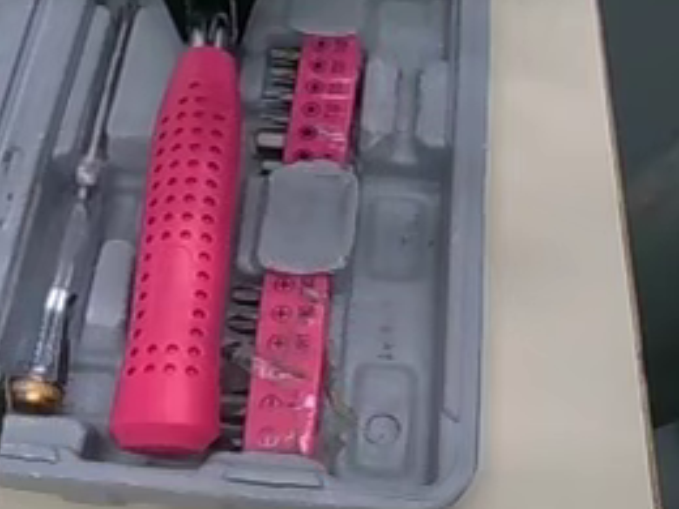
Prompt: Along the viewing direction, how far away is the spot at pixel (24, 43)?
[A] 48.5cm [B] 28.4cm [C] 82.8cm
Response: B

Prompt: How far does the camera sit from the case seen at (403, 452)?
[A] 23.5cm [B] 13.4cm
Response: A

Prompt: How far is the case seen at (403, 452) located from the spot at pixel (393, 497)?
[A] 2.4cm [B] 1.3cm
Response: A

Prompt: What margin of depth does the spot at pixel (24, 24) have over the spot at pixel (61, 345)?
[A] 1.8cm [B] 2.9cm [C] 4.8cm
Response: C

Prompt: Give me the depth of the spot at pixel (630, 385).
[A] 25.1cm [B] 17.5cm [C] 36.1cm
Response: A

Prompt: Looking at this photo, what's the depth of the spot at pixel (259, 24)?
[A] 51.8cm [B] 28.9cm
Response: B

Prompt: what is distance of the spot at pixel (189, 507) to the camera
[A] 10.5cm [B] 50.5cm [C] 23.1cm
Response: C

